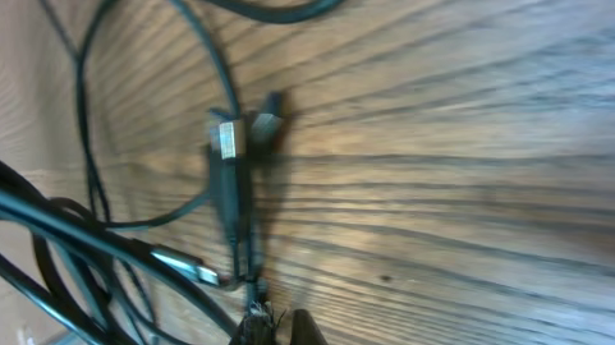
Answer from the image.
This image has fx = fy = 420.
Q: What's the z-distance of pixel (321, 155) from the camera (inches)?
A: 5.2
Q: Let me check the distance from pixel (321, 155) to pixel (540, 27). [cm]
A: 6.7
